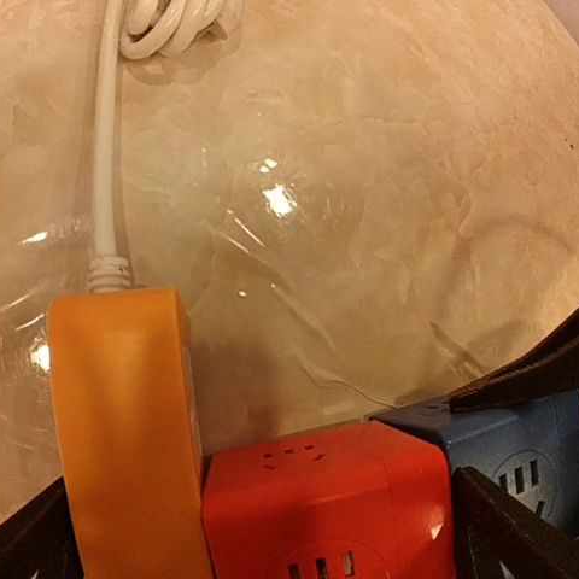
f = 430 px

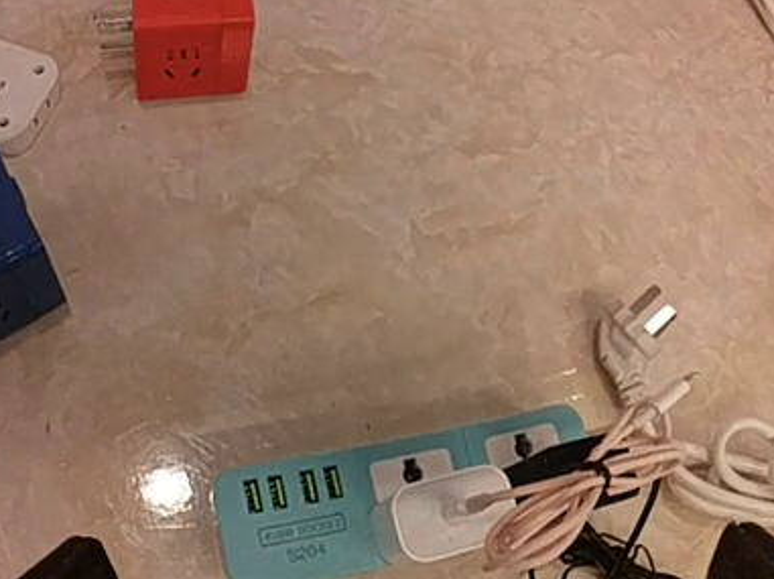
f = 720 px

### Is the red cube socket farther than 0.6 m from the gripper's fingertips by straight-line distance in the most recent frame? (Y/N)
N

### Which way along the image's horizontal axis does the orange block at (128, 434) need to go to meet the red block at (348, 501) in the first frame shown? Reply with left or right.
right

